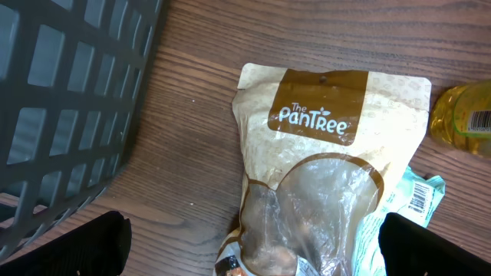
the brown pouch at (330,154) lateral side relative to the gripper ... Right
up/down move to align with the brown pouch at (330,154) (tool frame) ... Down 2.4 centimeters
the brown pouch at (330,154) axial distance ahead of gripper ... 9.8 centimeters
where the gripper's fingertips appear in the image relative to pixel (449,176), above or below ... Below
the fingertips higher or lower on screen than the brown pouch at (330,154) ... Lower
